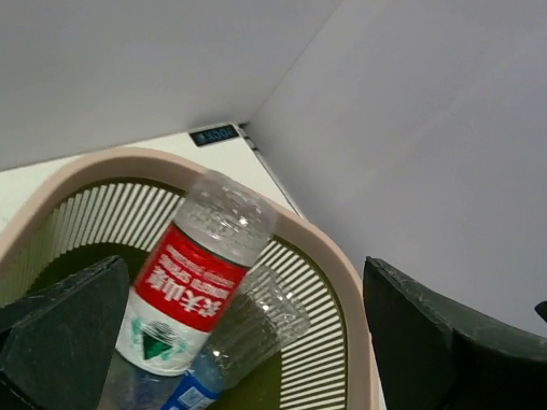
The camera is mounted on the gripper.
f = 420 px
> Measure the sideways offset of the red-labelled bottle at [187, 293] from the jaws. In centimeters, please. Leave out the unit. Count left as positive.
3.4
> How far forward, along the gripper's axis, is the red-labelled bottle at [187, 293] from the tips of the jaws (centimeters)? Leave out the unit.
3.5
